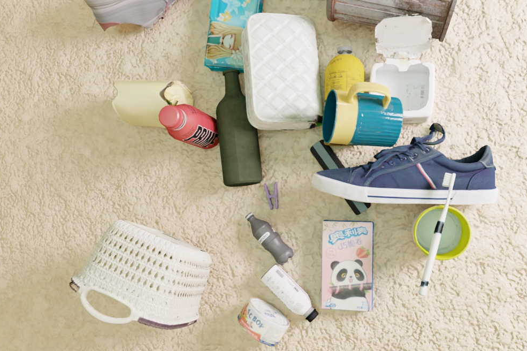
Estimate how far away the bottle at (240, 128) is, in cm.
88.1
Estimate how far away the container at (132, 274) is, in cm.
82.6
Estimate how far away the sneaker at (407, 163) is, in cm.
79.3
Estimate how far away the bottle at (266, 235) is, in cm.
88.0
